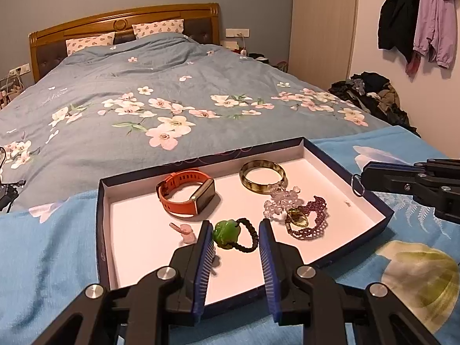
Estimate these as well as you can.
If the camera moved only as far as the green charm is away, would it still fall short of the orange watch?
Yes.
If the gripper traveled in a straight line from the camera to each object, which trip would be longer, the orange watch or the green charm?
The orange watch.
